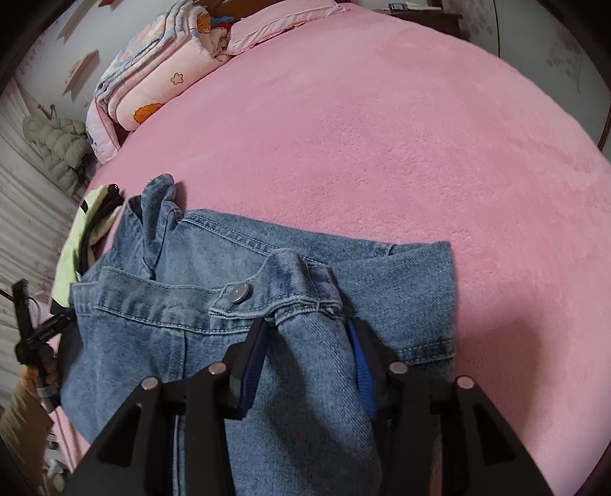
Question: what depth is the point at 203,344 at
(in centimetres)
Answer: 14.7 centimeters

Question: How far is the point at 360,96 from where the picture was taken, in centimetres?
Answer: 22.6 centimeters

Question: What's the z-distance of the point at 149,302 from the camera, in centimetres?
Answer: 17.2 centimeters

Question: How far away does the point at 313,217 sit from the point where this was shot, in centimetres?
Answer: 17.8 centimeters

